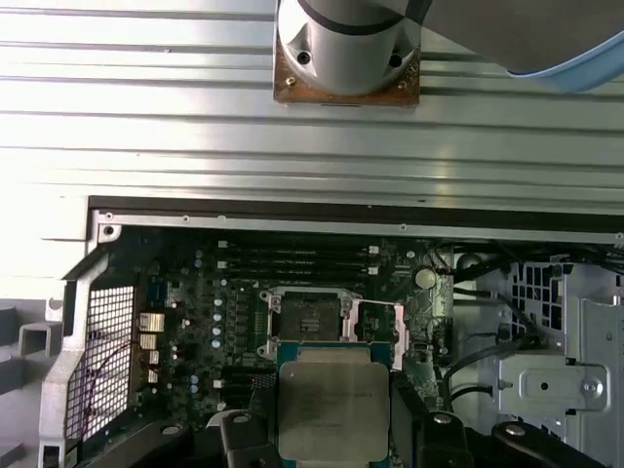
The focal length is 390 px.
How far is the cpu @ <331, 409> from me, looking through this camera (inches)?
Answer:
5.8 inches
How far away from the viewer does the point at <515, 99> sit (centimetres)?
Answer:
42.5 centimetres
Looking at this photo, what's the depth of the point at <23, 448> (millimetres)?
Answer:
396 millimetres
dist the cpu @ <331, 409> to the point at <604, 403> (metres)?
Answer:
0.275 metres
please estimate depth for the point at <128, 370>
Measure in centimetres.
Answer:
34.7 centimetres
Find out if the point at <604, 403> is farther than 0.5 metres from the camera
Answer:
no
